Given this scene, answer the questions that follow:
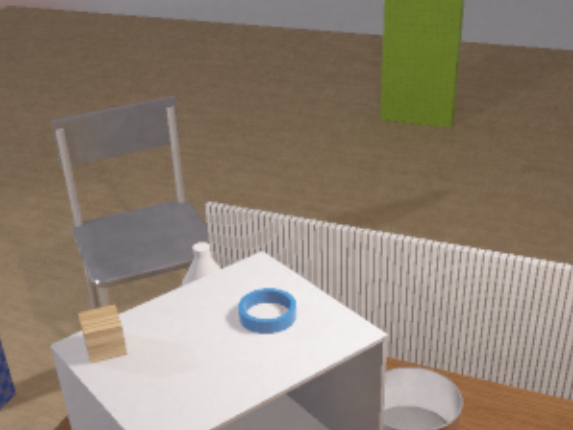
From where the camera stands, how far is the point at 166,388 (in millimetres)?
1209

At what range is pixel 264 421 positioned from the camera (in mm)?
1561

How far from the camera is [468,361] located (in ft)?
6.395

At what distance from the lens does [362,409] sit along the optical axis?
1.419 m

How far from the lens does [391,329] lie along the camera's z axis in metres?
1.993

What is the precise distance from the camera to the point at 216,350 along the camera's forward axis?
1284 millimetres

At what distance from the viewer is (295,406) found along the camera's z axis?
1.596 metres

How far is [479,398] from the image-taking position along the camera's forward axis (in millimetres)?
1612
